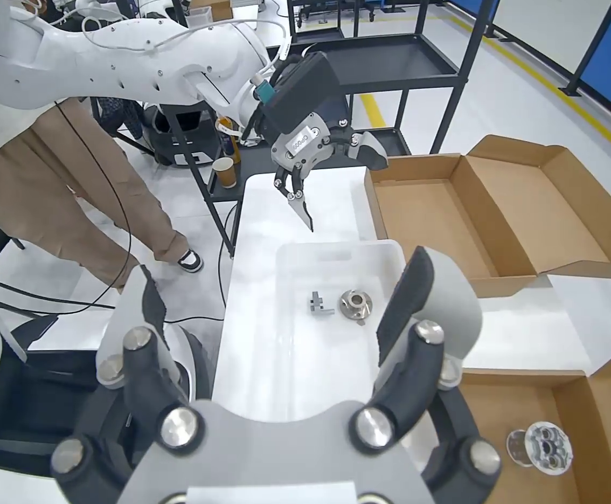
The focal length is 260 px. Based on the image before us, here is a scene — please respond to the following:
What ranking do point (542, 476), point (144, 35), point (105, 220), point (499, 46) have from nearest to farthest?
point (144, 35)
point (542, 476)
point (105, 220)
point (499, 46)

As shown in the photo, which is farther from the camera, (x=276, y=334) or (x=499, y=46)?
(x=499, y=46)

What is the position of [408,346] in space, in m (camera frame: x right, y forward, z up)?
(0.029, 0.078, -0.028)

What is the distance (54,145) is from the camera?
0.64 meters

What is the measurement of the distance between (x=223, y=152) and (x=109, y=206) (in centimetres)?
45.2

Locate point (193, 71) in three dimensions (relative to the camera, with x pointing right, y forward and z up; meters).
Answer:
(-0.138, 0.289, 0.219)

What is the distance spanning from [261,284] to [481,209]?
0.46 meters

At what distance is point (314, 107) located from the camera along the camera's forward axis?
21.9 centimetres

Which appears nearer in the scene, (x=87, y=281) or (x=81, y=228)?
(x=81, y=228)

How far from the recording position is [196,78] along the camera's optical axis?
0.29 meters

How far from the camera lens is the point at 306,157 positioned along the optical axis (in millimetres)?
315

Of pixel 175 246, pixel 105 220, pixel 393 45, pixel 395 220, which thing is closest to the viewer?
pixel 395 220

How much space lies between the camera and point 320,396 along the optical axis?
1.273 ft

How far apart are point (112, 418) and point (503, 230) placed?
575 millimetres

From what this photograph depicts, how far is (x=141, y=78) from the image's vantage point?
0.29 metres

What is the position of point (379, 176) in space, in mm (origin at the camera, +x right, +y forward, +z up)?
(173, 618, 176)

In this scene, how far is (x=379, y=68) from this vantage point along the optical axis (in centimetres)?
67.4

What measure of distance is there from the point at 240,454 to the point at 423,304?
6.2cm

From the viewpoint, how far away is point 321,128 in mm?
309

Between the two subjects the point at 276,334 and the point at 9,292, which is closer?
the point at 276,334

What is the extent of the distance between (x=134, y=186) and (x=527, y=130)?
2166 millimetres

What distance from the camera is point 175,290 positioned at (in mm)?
1147

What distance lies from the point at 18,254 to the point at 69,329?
109.5 centimetres
